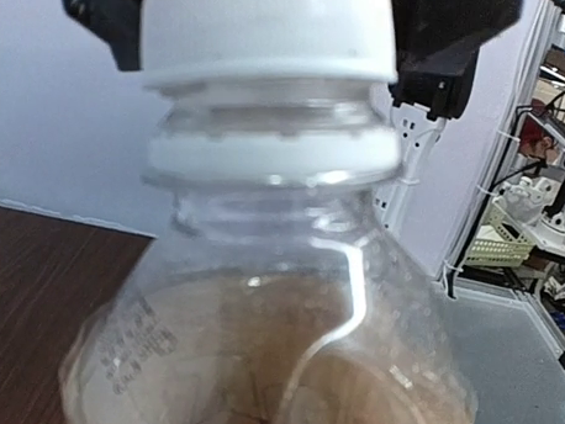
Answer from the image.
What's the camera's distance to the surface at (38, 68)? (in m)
Its depth is about 0.654 m.
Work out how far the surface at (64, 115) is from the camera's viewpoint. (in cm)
That's 69.0 cm.
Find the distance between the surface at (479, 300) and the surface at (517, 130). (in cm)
Close to 35.4 cm.
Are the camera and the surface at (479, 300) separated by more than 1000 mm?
no
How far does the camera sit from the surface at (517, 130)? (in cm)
Approximately 67.0 cm.
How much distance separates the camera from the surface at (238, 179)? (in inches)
Depth: 2.5 in.
